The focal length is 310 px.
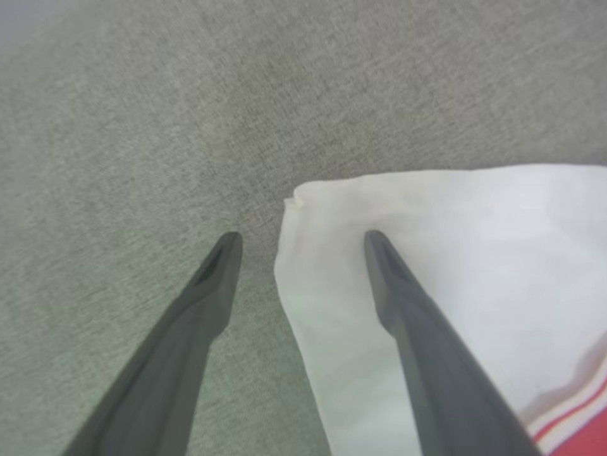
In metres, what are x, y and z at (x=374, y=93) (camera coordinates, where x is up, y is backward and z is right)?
(0.042, -0.094, 0.022)

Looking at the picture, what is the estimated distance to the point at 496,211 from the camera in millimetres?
90

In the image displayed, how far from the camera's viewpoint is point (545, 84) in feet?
0.303

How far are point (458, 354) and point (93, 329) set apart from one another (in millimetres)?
109

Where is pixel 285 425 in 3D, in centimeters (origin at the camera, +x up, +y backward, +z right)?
(-6.6, -10.4, -0.6)

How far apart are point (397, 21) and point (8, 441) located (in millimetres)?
196

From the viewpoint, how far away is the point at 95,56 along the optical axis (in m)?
0.099

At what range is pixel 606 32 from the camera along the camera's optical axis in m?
0.091

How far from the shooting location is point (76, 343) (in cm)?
10.4

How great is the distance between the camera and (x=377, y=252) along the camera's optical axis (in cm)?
8.8

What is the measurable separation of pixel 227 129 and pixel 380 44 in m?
0.055

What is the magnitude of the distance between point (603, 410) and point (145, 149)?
0.183m

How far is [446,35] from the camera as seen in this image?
0.303 ft

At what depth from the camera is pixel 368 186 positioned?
0.306 feet

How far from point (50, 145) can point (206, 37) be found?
2.44 inches

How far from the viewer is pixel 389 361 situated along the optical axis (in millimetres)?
98

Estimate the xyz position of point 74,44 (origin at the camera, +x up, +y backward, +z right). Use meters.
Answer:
(0.060, -0.099, -0.075)

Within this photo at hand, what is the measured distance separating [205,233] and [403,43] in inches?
3.40
